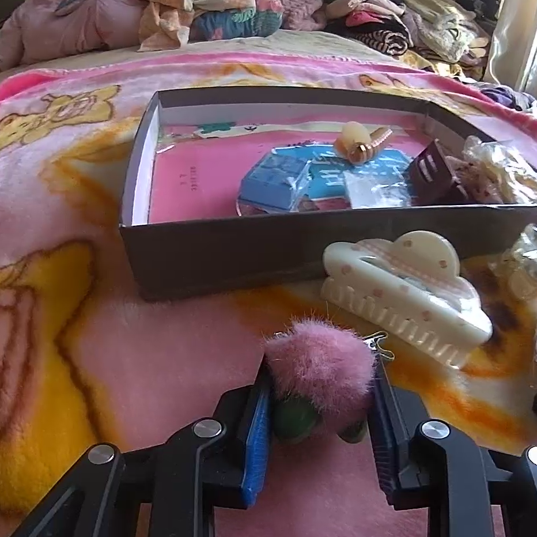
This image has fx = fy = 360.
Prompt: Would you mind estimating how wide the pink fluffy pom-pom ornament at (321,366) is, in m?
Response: 0.028 m

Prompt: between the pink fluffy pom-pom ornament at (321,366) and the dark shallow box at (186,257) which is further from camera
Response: the dark shallow box

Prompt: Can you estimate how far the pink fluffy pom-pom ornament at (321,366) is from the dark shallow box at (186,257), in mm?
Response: 75 mm

